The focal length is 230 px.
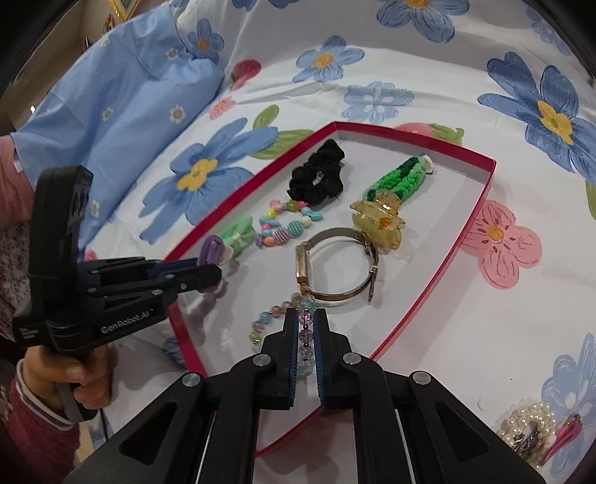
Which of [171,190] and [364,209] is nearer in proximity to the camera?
[364,209]

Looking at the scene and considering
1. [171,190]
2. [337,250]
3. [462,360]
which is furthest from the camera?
[171,190]

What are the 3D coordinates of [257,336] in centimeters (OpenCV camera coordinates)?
(-3.3, 5.9, 15.9)

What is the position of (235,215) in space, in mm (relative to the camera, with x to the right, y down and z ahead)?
(-74, -44, 243)

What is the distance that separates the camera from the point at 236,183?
27.9cm

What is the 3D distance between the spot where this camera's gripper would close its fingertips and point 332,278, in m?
0.048

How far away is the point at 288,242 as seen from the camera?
0.205 m

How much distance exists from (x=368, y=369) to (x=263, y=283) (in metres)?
0.130

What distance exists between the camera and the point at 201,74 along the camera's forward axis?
43.2 cm

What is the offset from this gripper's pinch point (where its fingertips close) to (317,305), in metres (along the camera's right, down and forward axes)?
(0.009, -0.003, 0.025)

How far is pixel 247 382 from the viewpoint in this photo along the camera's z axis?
6.5 centimetres

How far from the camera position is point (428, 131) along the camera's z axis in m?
0.206

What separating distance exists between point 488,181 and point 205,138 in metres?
0.480

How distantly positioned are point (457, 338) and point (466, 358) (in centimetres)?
1.5

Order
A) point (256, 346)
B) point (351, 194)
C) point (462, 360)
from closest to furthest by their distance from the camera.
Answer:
point (462, 360), point (256, 346), point (351, 194)

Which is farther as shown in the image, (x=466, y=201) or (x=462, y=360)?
(x=466, y=201)

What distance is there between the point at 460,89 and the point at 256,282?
1.261ft

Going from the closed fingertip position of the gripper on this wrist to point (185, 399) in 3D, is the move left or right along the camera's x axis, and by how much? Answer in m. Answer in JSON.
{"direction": "left", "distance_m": 0.037}

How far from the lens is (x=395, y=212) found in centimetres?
15.4

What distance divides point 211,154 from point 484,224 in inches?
16.02

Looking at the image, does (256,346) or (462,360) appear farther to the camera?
(256,346)

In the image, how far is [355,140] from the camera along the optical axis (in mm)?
255

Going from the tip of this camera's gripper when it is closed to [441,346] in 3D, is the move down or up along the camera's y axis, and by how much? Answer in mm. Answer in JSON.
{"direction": "down", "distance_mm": 19}

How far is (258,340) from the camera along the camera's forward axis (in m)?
0.157

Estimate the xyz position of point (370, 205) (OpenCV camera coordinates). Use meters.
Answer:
(0.051, -0.037, 0.163)

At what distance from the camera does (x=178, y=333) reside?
15.9cm

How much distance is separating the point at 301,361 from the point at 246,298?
0.249 ft
